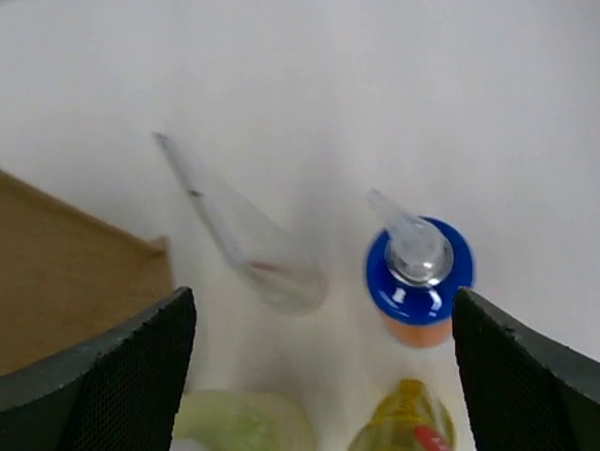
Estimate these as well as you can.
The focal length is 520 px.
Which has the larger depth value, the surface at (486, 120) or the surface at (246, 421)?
the surface at (486, 120)
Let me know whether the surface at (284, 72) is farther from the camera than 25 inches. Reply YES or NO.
NO
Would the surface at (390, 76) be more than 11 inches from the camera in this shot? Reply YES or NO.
YES
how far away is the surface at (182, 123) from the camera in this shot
19.0 inches
